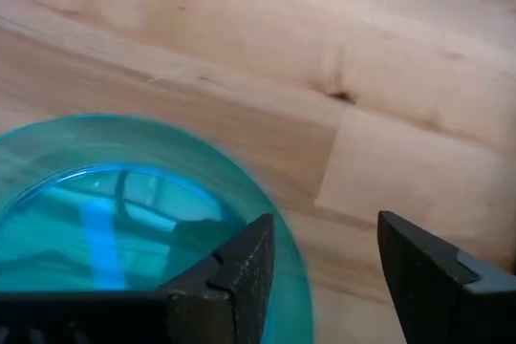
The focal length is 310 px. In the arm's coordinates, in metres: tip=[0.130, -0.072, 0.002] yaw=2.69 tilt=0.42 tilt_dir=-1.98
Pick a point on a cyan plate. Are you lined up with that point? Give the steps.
Cyan plate: pixel (100, 220)
Going straight down, the gripper lands at: (324, 221)
Error right in the image: about -0.090 m
Error up in the image: about 0.001 m
Image right, in the arm's axes = (cos(yaw), sin(yaw)) = (cos(2.69), sin(2.69)) = (-0.900, 0.436)
Image up, in the arm's axes = (-sin(yaw), cos(yaw)) = (-0.436, -0.900)
Move = error right * image right + error up * image up = -0.090 * (-0.900, 0.436) + 0.001 * (-0.436, -0.900) = (0.081, -0.040) m
Goal = tip + move = (0.130, -0.072) + (0.081, -0.040) = (0.211, -0.112) m
Distance to move = sqrt(0.081^2 + (-0.040)^2) = 0.090 m
Lined up (within 0.02 m)? 0.090 >= 0.02, so no
